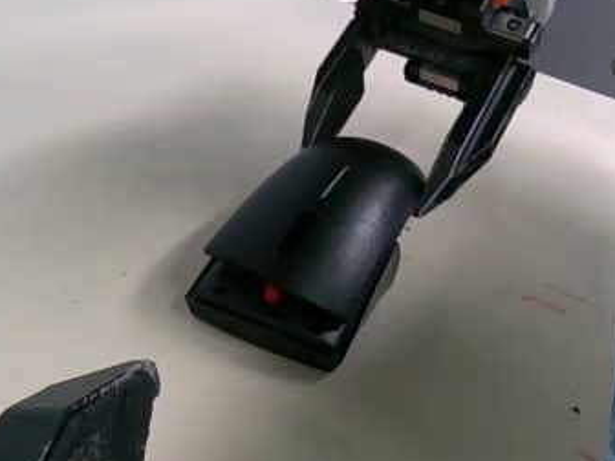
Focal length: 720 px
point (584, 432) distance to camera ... 236 mm
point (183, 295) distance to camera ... 256 mm
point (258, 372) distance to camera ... 227 mm
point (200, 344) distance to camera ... 233 mm
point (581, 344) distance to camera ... 286 mm
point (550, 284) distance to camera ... 326 mm
